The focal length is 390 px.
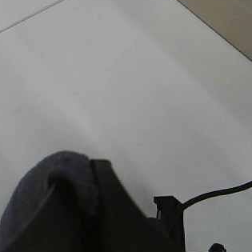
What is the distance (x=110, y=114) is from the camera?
53.1 centimetres

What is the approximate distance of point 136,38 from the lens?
1.925 feet

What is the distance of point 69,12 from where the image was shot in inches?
23.30

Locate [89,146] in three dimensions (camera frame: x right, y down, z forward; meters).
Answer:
(-0.047, 0.027, 0.509)

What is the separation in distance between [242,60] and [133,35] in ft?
0.531

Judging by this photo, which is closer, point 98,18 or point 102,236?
point 102,236

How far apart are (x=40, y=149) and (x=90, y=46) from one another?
17.3cm

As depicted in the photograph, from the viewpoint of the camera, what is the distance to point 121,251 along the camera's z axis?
75 millimetres

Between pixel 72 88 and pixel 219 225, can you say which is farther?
pixel 72 88

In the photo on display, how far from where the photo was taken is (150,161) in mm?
513

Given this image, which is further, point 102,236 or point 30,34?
point 30,34

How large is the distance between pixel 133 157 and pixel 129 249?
43.7 centimetres

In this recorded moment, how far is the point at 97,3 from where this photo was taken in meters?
0.605

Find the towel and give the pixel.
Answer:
(36, 192)

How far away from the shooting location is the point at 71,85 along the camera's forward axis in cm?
54.2

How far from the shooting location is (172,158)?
0.518 meters

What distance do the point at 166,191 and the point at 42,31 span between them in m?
0.289

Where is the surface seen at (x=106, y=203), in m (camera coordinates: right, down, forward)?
(-0.005, 0.018, 0.093)
